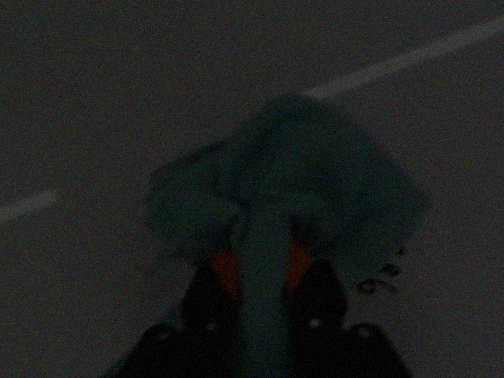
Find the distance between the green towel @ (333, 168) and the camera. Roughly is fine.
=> 0.14 metres
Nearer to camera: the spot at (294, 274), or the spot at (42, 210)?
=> the spot at (294, 274)
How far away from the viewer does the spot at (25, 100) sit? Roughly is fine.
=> 0.24 metres
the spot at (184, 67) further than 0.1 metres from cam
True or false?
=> true
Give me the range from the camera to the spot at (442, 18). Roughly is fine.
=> 0.23 metres
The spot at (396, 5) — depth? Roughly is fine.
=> 0.24 metres
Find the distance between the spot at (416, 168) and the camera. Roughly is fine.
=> 0.21 metres
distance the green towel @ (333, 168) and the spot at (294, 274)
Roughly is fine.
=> 0.05 metres
